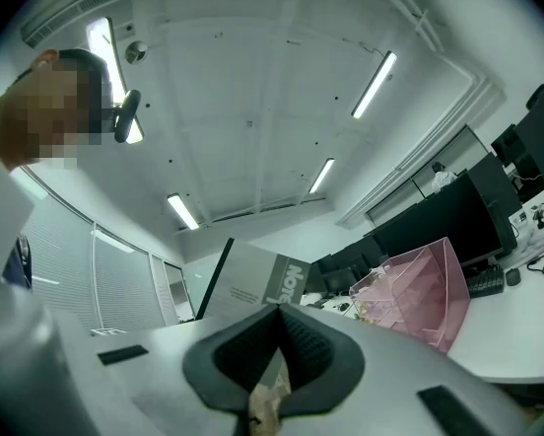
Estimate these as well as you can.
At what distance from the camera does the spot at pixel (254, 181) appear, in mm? Roughly 3467 millimeters from the viewpoint.
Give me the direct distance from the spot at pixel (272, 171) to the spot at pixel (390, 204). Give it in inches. I get 121.7 inches.
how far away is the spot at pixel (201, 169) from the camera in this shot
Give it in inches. The depth is 103.6 inches.
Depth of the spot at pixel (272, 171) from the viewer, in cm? That's 330.4 centimeters.
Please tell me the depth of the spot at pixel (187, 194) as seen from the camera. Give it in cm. Close to 308.5 centimeters.
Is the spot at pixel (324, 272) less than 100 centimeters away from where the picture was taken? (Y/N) N
